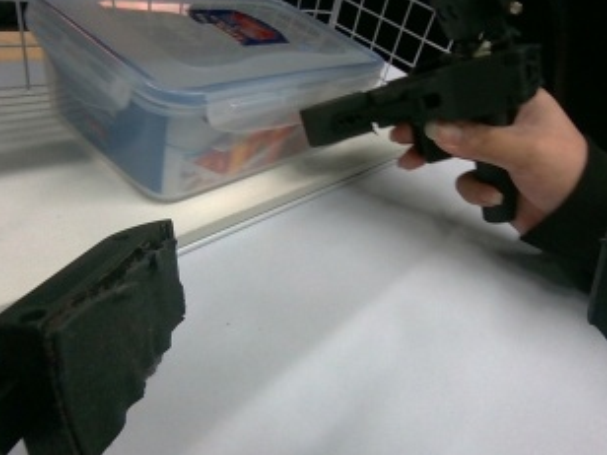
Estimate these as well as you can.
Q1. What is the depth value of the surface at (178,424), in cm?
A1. I'd say 16.7 cm.

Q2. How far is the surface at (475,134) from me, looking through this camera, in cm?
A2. About 23.2 cm from the camera.

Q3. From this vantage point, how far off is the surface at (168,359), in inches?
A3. The camera is 7.3 in from the surface at (168,359).

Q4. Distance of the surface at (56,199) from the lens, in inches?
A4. The depth is 8.7 in.

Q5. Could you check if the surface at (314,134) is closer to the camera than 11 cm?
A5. no

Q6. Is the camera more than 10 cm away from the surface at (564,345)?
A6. yes

